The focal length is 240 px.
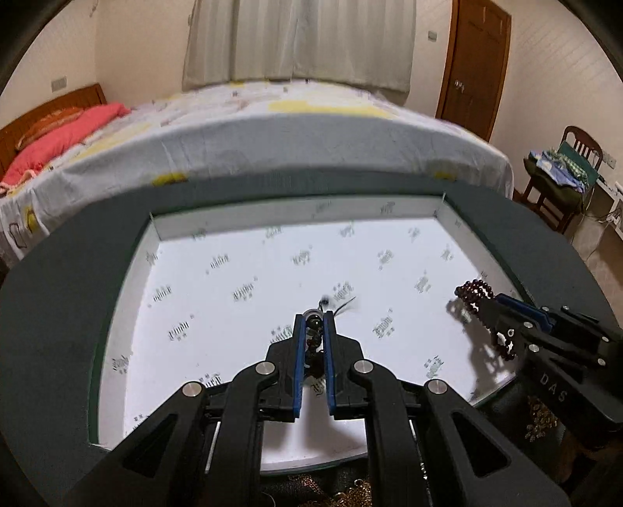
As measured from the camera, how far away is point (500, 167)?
0.451 m

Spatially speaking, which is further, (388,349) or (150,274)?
(150,274)

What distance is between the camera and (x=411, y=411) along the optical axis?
6.3cm

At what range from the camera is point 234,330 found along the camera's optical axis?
15.5cm

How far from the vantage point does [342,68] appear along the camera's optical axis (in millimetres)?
1257

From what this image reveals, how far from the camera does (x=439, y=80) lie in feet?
4.548

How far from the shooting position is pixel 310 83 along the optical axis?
124.4cm

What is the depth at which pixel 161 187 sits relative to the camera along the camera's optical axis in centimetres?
34.8

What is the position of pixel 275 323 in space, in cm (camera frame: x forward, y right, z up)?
(16.2, -2.7, -4.3)

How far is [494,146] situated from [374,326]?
2.812 metres

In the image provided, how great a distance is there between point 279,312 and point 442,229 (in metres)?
0.211

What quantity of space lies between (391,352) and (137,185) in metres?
0.497

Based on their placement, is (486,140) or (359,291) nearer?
(359,291)

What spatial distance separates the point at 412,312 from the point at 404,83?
1983 mm

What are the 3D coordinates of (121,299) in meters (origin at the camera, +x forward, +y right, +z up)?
(0.136, -0.146, -0.029)

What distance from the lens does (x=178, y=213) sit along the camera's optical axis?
20.2 centimetres

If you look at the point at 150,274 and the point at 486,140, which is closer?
the point at 150,274

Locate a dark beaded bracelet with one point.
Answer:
[314, 332]
